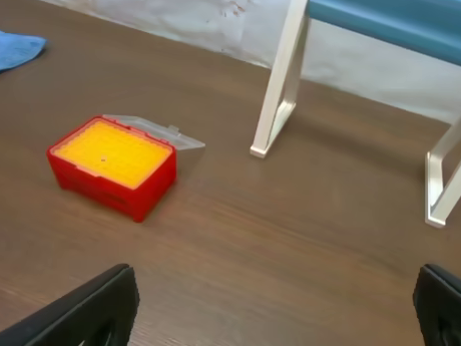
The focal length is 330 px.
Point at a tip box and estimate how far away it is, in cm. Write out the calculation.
Position in the image: (112, 165)
Opposite edges: (59, 139), (168, 189)
Apparent span = √((168 - 59)² + (189 - 139)²) = 120 px
True span ≈ 13.9 cm
Distance = focal length · true span / apparent span = 330 · 13.9 / 120 = 38.2 cm
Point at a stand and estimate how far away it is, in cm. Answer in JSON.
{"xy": [409, 45], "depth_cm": 40.0}
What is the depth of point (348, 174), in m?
0.53
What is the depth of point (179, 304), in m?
0.34
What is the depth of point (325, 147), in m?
0.57
